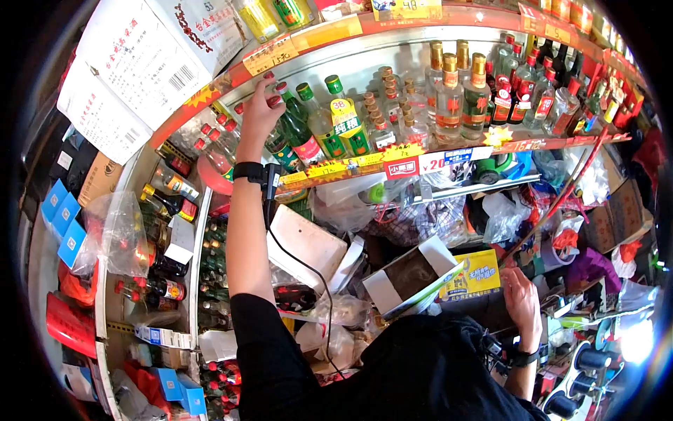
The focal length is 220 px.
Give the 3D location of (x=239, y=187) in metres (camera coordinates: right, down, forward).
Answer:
(-0.179, -0.049, 0.326)

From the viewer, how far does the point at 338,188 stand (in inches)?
29.00

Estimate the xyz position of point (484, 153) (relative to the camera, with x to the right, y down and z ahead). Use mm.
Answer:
(399, -184, 511)

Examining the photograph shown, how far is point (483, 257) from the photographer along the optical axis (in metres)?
1.177

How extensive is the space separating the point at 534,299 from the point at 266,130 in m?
0.641

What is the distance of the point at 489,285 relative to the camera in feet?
3.619

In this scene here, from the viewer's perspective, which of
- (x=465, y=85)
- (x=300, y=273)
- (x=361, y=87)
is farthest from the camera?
(x=300, y=273)

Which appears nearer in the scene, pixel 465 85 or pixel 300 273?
pixel 465 85

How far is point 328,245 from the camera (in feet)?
2.623

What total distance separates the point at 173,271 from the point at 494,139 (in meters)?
1.183

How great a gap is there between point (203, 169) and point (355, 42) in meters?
0.812

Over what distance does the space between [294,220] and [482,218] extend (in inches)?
36.14

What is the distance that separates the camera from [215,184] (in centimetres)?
82.9

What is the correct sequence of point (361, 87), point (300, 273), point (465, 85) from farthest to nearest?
point (300, 273), point (361, 87), point (465, 85)

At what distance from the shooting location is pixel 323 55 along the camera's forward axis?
55.1 cm

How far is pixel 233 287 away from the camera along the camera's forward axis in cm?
29.8

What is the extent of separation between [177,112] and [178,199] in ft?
1.643

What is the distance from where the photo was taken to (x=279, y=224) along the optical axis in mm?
842

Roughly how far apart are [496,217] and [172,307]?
1447mm

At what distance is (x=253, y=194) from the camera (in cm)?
33.5

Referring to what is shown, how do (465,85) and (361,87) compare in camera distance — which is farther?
(361,87)

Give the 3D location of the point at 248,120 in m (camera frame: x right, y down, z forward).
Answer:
(-0.179, -0.177, 0.339)
